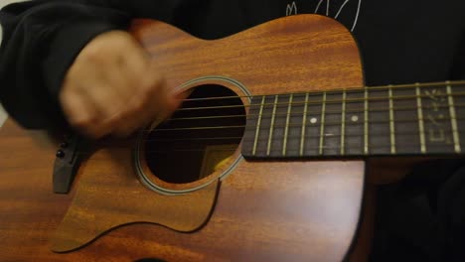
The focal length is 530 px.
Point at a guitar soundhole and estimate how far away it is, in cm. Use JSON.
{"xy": [197, 136], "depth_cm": 57.4}
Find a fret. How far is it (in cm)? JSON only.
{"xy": [420, 119], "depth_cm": 38.4}
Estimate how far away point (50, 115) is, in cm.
54.8
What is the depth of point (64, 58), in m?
0.494
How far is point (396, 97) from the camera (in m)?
0.402
